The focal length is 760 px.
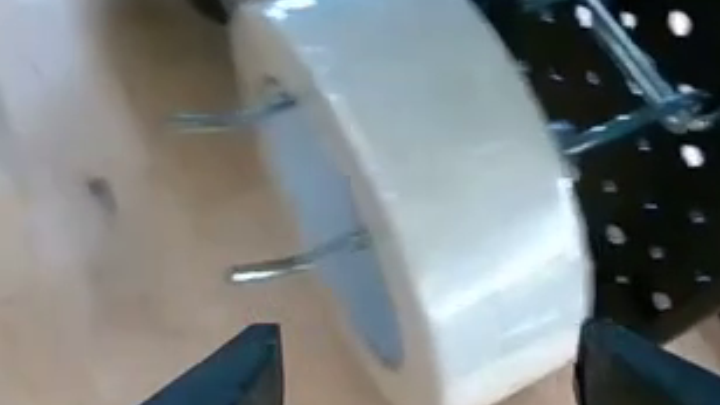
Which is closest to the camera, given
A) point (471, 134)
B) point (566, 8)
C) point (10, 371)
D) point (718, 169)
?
point (471, 134)

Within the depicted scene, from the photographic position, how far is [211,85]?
1.054ft

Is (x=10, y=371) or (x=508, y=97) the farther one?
(x=10, y=371)

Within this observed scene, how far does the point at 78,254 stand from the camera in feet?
0.908

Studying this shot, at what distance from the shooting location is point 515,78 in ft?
0.505

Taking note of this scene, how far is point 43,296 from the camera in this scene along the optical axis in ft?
0.878

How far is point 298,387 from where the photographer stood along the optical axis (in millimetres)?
268

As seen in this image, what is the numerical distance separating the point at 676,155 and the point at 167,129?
197 millimetres

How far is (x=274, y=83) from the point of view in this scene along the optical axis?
0.179m

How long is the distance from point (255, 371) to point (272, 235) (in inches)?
8.18

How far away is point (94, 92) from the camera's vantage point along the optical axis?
0.310 metres

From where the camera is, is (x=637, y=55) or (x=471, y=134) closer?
(x=471, y=134)

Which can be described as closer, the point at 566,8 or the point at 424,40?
the point at 424,40

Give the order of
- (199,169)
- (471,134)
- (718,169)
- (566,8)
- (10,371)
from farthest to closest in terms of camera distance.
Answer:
1. (199,169)
2. (10,371)
3. (566,8)
4. (718,169)
5. (471,134)

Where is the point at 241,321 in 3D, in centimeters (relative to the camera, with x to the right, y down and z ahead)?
(-4.3, 4.4, 27.6)

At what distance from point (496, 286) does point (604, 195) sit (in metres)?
0.079

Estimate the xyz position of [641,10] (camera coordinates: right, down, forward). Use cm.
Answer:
(7.0, -4.8, 19.0)

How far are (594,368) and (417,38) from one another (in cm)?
8.2

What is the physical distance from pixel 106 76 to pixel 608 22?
207 mm

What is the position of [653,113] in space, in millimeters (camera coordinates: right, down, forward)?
(70, -21, 183)

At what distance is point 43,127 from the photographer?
298 mm

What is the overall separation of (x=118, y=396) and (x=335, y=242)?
4.04 inches

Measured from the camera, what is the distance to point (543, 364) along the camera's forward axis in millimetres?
170
